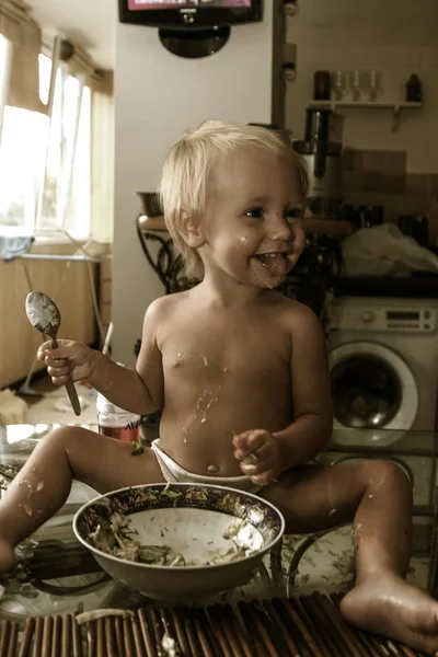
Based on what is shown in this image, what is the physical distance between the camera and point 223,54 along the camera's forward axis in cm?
204

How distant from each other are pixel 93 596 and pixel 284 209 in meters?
0.41

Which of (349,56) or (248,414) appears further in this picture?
(349,56)

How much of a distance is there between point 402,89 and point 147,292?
190cm

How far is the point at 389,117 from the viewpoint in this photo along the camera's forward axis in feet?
11.0

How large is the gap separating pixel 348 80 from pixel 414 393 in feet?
5.47

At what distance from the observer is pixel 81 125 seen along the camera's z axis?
15.8ft

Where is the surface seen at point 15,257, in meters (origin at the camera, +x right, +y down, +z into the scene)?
(-0.90, -0.31, 3.13)

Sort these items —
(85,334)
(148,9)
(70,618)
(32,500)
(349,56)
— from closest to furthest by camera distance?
(70,618), (32,500), (148,9), (349,56), (85,334)

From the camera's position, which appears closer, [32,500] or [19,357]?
[32,500]

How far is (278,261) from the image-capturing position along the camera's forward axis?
2.38ft

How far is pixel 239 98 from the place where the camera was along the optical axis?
6.77 feet

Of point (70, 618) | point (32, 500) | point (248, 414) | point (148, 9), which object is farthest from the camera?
point (148, 9)

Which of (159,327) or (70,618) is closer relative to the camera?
(70,618)

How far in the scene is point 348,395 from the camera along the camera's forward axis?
246 cm

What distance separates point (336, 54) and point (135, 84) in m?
1.61

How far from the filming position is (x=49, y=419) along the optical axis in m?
2.55

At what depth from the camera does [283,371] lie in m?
0.78

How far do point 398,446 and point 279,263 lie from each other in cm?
33

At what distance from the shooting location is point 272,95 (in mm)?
2088

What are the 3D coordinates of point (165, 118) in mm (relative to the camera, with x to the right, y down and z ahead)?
(-156, -615, 2074)

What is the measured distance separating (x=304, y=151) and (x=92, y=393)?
3.81 ft

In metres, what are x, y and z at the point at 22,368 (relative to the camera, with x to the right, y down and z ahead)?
(-0.95, 0.19, 3.44)
